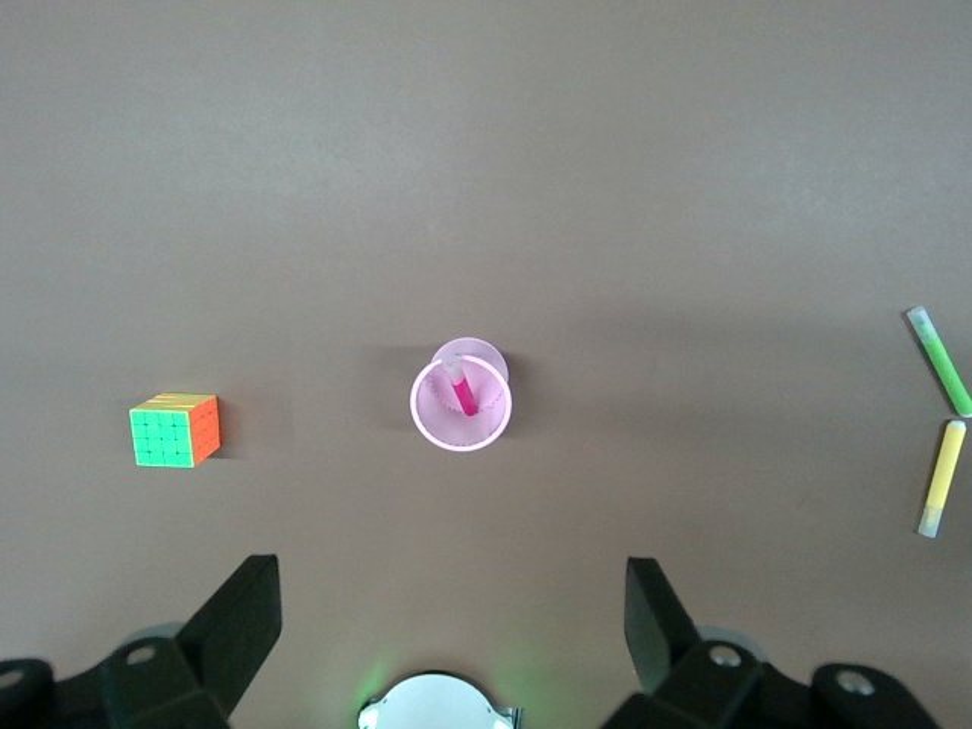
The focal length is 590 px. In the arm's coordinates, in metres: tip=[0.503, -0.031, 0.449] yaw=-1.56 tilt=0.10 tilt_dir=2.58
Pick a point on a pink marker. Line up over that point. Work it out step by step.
Pink marker: at (463, 395)
Spot straight below the gripper: (502, 365)
Error right in the picture ~ -0.040 m
Error up in the picture ~ -0.037 m
Picture right, in the arm's axes = (cos(yaw), sin(yaw)) = (cos(-1.56), sin(-1.56)) = (0.011, -1.000)
Picture up, in the arm's axes = (-sin(yaw), cos(yaw)) = (1.000, 0.011)
Move = error right * picture right + error up * picture up = -0.040 * (0.011, -1.000) + (-0.037) * (1.000, 0.011) = (-0.037, 0.040) m
Goal = tip + move = (0.503, -0.031) + (-0.037, 0.040) = (0.466, 0.009) m
Distance to move = sqrt((-0.037)**2 + 0.040**2) = 0.054 m
Lined up to begin with (within 0.02 m)? 0.054 >= 0.02, so no
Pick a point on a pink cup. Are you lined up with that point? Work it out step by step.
Pink cup: at (418, 410)
Spot straight below the gripper: (502, 365)
Error right in the picture ~ -0.076 m
Error up in the picture ~ -0.037 m
Picture right, in the arm's axes = (cos(yaw), sin(yaw)) = (cos(-1.56), sin(-1.56)) = (0.011, -1.000)
Picture up, in the arm's axes = (-sin(yaw), cos(yaw)) = (1.000, 0.011)
Move = error right * picture right + error up * picture up = -0.076 * (0.011, -1.000) + (-0.037) * (1.000, 0.011) = (-0.038, 0.076) m
Goal = tip + move = (0.503, -0.031) + (-0.038, 0.076) = (0.465, 0.045) m
Distance to move = sqrt((-0.038)**2 + 0.076**2) = 0.085 m
Lined up (within 0.02 m)? 0.085 >= 0.02, so no
